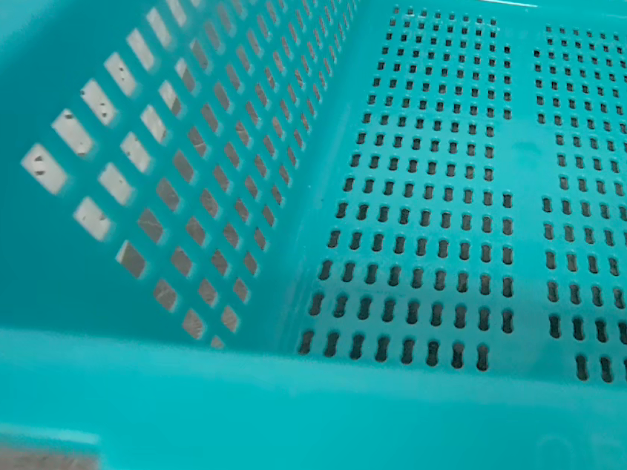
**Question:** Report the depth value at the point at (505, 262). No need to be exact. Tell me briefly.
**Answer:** In this image, the depth of the point at (505, 262) is roughly 0.19 m.

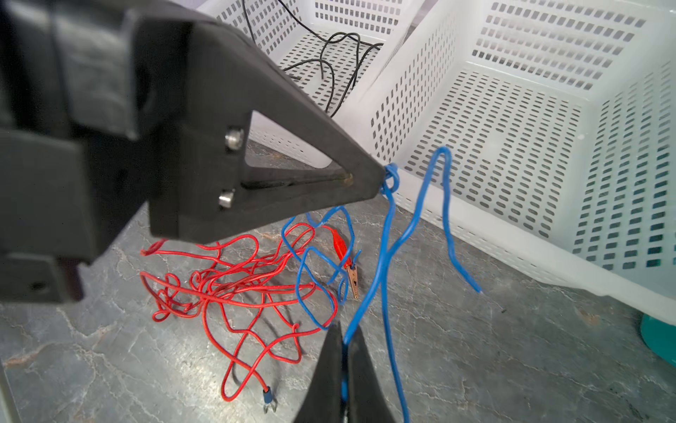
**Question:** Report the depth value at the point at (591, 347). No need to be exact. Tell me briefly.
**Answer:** In this image, the depth of the point at (591, 347) is roughly 0.21 m.

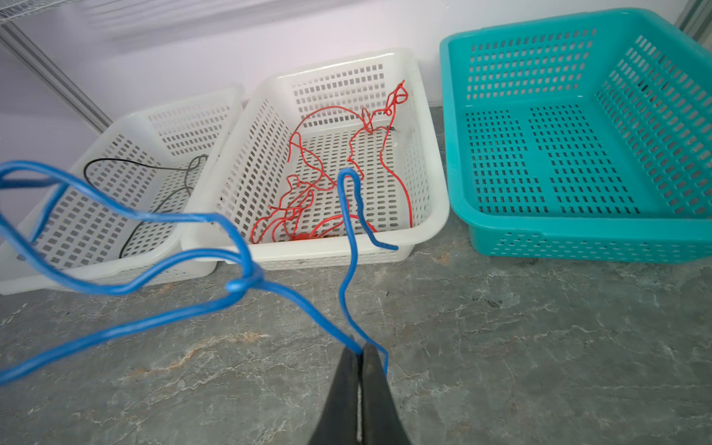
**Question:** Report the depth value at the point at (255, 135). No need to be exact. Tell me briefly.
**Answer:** In this image, the depth of the point at (255, 135) is roughly 0.38 m.

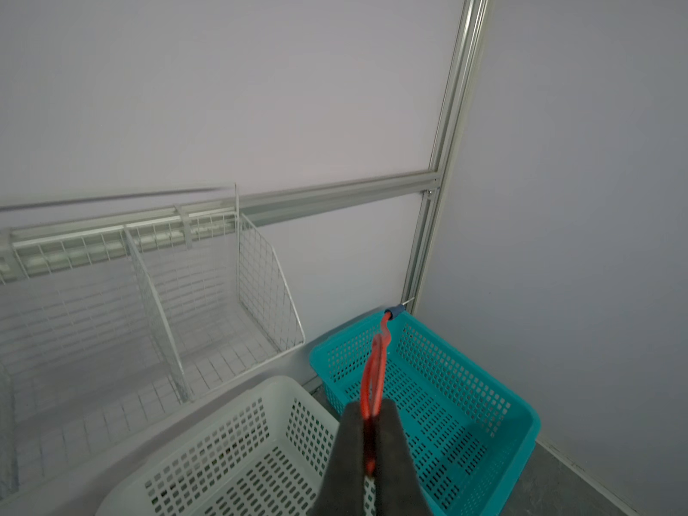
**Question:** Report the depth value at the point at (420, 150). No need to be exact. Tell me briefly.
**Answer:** In this image, the depth of the point at (420, 150) is roughly 0.57 m.

